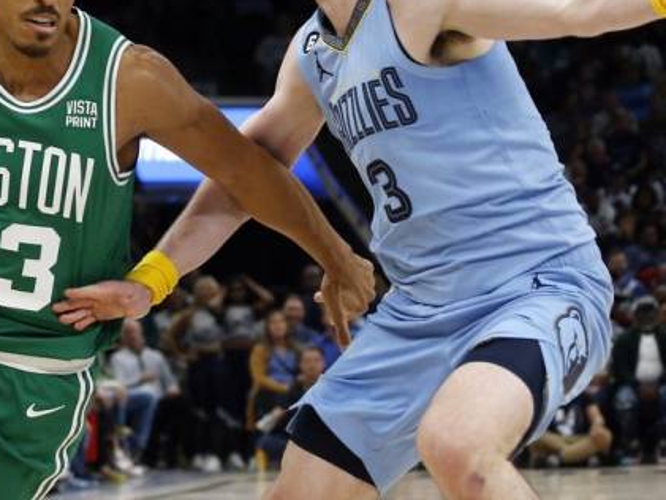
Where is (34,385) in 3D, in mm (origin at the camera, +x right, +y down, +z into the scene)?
(-796, 361, 5158)

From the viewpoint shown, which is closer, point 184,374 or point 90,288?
point 90,288

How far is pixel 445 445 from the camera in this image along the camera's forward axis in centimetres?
431

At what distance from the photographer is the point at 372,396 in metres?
4.82

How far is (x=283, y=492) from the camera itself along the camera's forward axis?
15.6 ft

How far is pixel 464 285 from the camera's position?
4.80 meters

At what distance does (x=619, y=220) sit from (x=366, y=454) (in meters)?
15.6

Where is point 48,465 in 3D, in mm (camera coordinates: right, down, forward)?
(-768, 583, 5230)

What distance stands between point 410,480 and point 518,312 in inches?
448

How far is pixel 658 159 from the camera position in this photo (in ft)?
70.7

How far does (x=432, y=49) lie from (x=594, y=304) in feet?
2.42

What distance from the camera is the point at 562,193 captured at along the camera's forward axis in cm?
492

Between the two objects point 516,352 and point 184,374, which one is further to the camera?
point 184,374

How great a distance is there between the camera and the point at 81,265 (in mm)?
5218

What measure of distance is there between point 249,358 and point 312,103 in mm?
11906

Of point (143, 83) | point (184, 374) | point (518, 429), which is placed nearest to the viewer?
point (518, 429)

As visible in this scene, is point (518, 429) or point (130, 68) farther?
point (130, 68)

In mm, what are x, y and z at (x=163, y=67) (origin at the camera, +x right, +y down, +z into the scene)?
(-466, -503, 5338)

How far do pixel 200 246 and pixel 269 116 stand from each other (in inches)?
16.6

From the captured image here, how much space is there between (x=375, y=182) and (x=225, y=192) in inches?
28.4

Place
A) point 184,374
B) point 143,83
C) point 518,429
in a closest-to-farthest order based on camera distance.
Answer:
point 518,429 → point 143,83 → point 184,374

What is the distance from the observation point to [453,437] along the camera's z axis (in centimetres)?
431

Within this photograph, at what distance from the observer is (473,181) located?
478 cm
